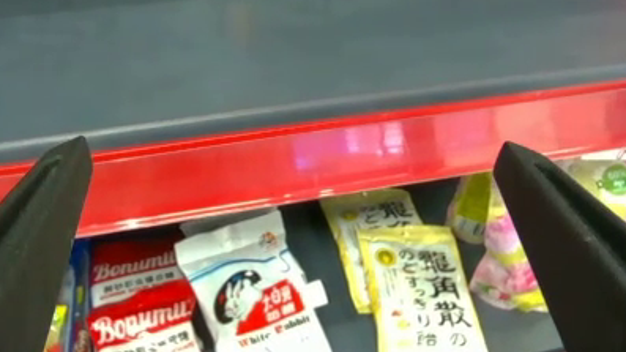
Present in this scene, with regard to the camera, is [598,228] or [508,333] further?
[508,333]

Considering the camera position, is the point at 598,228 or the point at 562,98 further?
the point at 562,98

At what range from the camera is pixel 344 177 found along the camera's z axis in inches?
10.74

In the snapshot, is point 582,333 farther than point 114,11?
No

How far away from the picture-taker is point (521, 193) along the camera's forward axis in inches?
5.03

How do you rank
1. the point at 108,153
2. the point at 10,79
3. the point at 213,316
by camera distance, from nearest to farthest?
1. the point at 108,153
2. the point at 10,79
3. the point at 213,316

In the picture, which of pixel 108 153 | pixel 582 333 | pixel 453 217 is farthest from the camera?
pixel 453 217

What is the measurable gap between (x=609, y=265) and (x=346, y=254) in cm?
61.3

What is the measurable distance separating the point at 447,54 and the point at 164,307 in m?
0.436

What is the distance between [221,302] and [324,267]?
0.158 m

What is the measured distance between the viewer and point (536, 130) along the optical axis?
0.297 meters

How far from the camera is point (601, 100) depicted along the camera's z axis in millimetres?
301

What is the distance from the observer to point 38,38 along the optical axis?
1.006 ft

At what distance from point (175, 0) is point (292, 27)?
89mm

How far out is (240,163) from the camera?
0.254 metres

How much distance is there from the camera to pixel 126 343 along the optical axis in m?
0.562

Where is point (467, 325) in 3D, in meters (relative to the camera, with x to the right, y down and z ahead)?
(0.185, 0.181, 0.643)

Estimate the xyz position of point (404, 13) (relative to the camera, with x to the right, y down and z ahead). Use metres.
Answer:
(0.060, -0.107, 0.348)

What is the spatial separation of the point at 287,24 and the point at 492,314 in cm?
50.5

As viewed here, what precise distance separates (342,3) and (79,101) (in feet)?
0.615

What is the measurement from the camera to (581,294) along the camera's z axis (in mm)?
104

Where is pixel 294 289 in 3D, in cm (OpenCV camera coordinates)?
(-2.2, 13.6, 62.2)

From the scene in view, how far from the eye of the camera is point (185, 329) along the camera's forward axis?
570 mm
